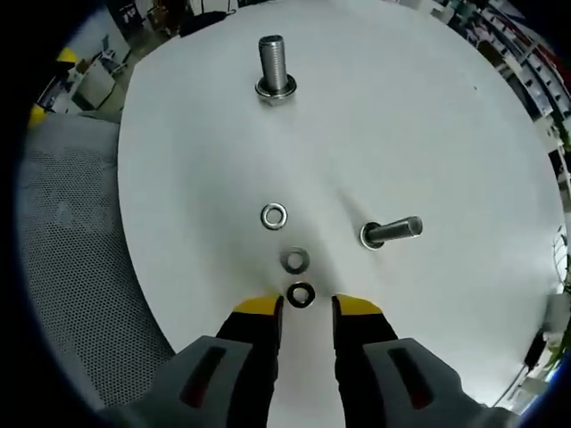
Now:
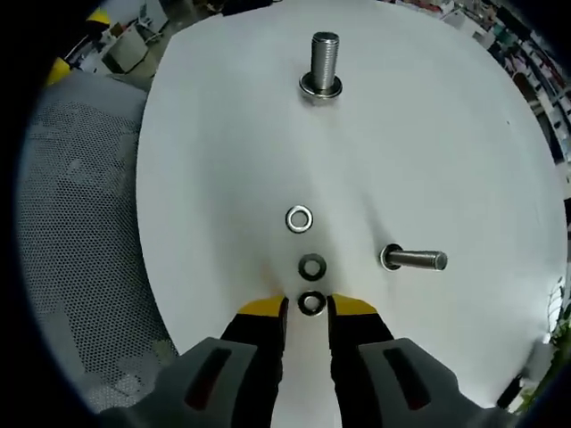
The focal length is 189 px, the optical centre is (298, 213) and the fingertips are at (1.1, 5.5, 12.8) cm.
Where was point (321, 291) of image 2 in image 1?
[308, 282]
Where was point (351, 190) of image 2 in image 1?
[320, 179]
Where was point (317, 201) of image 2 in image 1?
[289, 195]
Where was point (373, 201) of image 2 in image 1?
[344, 185]
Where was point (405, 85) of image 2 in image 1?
[362, 70]
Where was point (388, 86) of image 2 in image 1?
[344, 74]
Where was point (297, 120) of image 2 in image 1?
[258, 123]
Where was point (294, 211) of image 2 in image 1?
[269, 209]
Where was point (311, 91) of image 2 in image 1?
[267, 93]
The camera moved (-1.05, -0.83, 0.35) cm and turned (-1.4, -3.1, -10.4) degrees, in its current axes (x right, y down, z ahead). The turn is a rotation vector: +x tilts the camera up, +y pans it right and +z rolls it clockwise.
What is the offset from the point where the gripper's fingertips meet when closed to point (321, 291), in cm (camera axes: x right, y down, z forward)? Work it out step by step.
Match in image 1: (308, 282)
Lens distortion: too large to triangulate
Estimated depth ≈ 12.4 cm
Right of the camera ≈ 1.6 cm
Down from the camera ≈ 5.5 cm
From the fingertips = (right, down, depth) − fingertips = (1.6, 5.5, 12.4) − (1.1, 5.5, 12.8) = (0.5, 0.0, -0.4) cm
Between the fingers? yes
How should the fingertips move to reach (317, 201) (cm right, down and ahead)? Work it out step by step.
Match in image 1: (289, 195)
Lens distortion: small
With the camera's turn undone = (289, 195) rotated by (1.4, 3.1, 10.4) degrees = (303, 190)
Shift in x = 303 − 317 = -14 px
Pixels from centre = 303 − 298 = 5 px
Depth = (focal length × move right − pixels from centre × move ahead) ÷ shift = (189 × (-1.05) − 5 × 0.35) ÷ (-14) = (-198.45 − 1.75) ÷ (-14) = -200.2 ÷ (-14) = 14.3 cm
Right of the camera = (x − centre x) × depth ÷ focal length = (317 − 298) × 14.3 ÷ 189 = 1.4 cm
Down from the camera = (y − centre y) × depth ÷ focal length = (201 − 213) × 14.3 ÷ 189 = -0.9 cm
From the fingertips = (right, down, depth) − fingertips = (1.4, -0.9, 14.3) − (1.1, 5.5, 12.8) = (0.3, -6.4, 1.5) cm
Between the fingers? no
